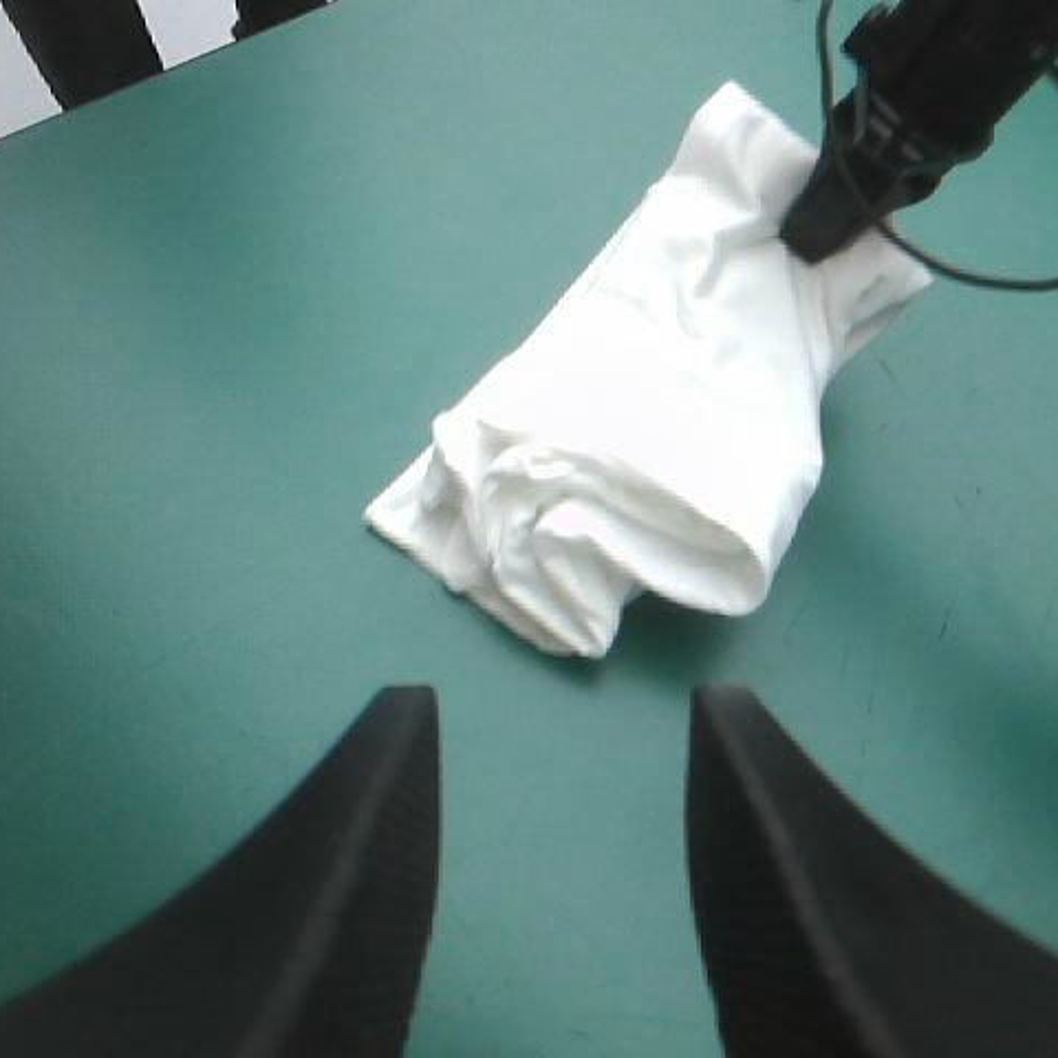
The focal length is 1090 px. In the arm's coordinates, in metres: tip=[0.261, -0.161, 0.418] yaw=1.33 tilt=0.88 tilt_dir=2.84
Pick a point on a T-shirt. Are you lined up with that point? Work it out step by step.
T-shirt: pixel (638, 441)
Going straight down, the gripper lands at: (522, 999)
Error right in the image ≈ 0.047 m
Error up in the image ≈ 0.194 m
Image right, in the arm's axes = (cos(yaw), sin(yaw)) = (cos(1.33), sin(1.33)) = (0.238, 0.971)
Image up, in the arm's axes = (-sin(yaw), cos(yaw)) = (-0.971, 0.238)
Move = error right · image right + error up · image up = 0.047 · (0.238, 0.971) + 0.194 · (-0.971, 0.238) = (-0.177, 0.092) m
Target = tip + move = (0.261, -0.161) + (-0.177, 0.092) = (0.084, -0.069) m
Length of the move = √((-0.177)² + 0.092²) = 0.199 m
Lined up (within 0.02 m)? 0.199 ≥ 0.02, so no
